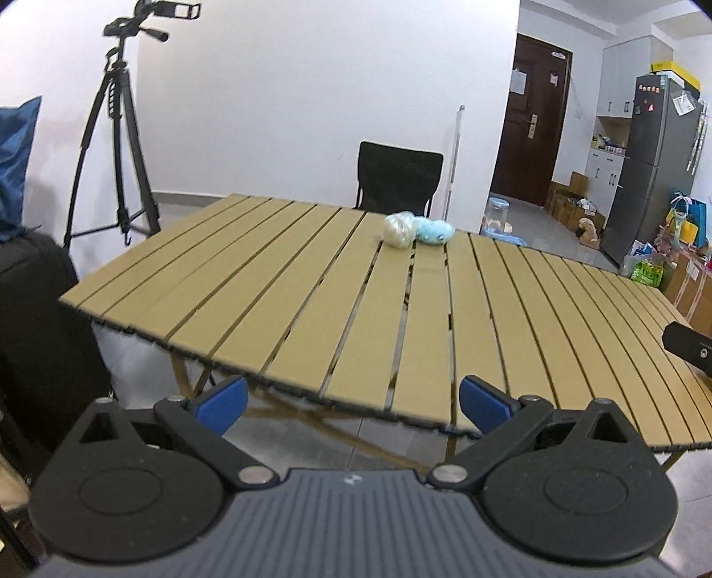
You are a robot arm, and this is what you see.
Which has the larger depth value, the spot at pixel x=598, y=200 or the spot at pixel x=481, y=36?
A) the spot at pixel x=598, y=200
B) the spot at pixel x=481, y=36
A
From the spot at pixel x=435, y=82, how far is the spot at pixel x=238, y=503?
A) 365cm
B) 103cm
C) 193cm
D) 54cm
C
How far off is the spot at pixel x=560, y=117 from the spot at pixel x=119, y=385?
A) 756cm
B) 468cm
B
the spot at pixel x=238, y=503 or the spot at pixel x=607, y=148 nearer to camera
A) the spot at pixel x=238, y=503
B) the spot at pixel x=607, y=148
A
